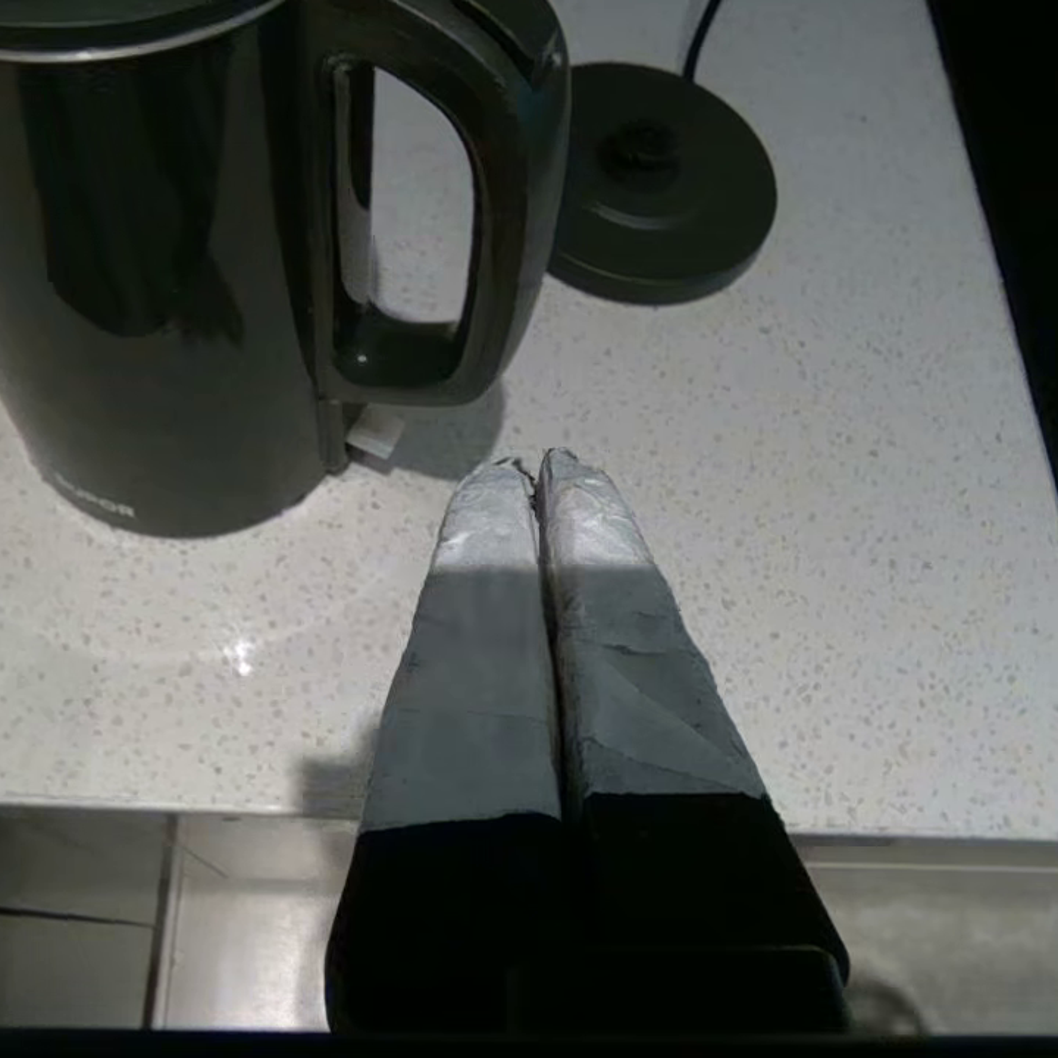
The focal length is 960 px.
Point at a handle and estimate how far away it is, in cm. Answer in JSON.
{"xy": [473, 49], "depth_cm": 19.1}
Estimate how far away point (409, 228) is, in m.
0.451
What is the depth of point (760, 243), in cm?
45.2
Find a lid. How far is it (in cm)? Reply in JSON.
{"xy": [669, 196], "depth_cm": 45.4}
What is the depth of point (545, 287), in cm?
44.6
